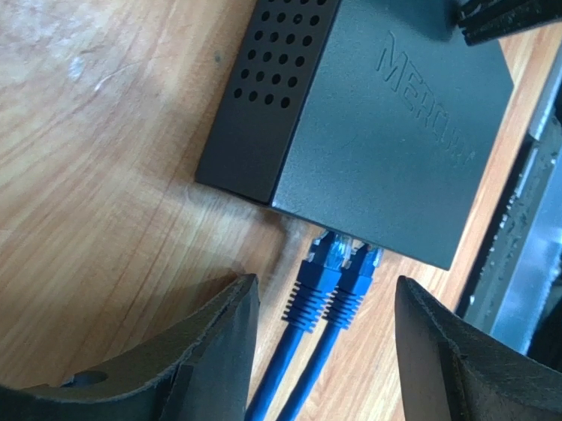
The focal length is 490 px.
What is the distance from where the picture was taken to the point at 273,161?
0.366 ft

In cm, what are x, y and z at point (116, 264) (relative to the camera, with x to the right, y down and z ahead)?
(-3.7, 1.2, 11.4)

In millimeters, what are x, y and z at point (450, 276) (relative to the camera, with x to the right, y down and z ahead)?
(118, 46, 330)

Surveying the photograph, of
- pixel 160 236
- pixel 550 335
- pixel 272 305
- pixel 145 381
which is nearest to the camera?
pixel 145 381

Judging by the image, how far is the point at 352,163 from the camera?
13.3cm

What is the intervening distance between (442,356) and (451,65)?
0.120 meters

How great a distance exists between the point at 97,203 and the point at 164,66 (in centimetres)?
3.3

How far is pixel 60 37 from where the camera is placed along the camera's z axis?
9.1 centimetres

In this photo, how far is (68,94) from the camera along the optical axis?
95 millimetres

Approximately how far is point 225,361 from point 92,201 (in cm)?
4.3

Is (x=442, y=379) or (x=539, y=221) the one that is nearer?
(x=442, y=379)

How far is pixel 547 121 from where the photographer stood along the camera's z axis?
42.7cm

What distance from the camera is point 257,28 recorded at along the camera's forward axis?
0.122 meters

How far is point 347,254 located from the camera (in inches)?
6.48

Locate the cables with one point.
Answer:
(293, 410)

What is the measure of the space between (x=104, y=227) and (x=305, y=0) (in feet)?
0.230

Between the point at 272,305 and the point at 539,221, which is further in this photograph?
the point at 539,221

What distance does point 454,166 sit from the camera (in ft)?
0.655
